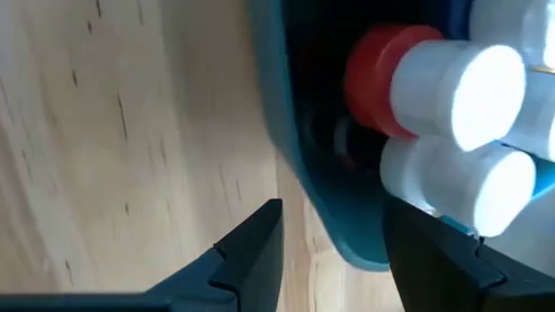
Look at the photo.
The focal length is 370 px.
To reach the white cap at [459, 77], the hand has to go right.
